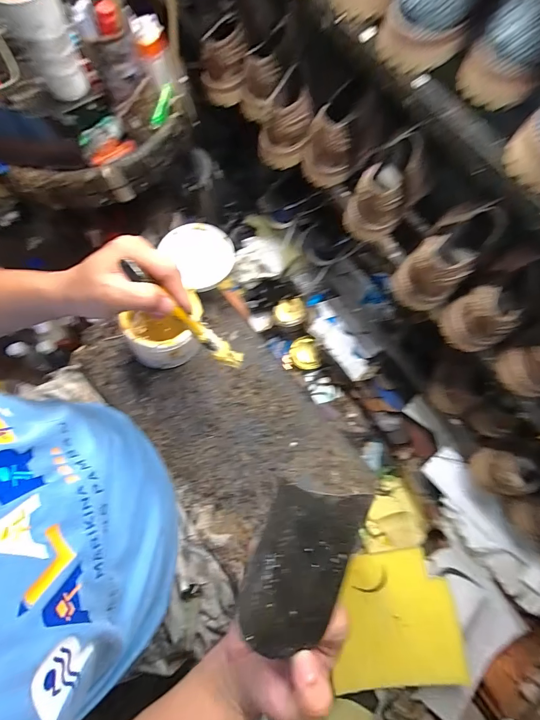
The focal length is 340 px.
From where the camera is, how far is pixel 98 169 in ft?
1.865

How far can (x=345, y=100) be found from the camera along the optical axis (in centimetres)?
56.6

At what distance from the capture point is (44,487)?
259 millimetres

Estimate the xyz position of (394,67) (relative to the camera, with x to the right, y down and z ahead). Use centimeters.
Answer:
(14.7, -34.5, 39.6)

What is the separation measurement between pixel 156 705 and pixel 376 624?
22.04 inches

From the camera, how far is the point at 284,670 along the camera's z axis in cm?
25.8

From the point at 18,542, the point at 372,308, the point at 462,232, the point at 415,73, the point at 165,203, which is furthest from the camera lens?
the point at 372,308

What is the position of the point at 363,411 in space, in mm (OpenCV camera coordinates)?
(273, 150, 987)

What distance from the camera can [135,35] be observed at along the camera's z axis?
1.794 ft

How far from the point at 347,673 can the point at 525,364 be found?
683mm

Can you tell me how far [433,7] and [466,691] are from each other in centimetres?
116.0

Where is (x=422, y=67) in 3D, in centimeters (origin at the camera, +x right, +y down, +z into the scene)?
(17.6, -33.8, 38.9)

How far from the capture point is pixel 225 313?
57.8 cm

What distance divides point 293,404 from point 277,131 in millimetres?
468

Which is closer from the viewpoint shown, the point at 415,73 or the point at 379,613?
the point at 415,73

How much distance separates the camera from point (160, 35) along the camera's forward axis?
0.538 metres

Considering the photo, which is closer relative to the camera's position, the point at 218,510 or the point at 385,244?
the point at 218,510

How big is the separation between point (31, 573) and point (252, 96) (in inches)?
30.62

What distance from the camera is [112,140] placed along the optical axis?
1.898 feet

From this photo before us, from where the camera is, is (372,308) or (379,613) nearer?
(379,613)

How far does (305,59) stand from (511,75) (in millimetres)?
346

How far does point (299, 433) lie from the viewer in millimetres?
514

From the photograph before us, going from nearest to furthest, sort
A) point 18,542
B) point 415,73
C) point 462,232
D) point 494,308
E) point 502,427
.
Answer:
point 18,542
point 415,73
point 494,308
point 462,232
point 502,427
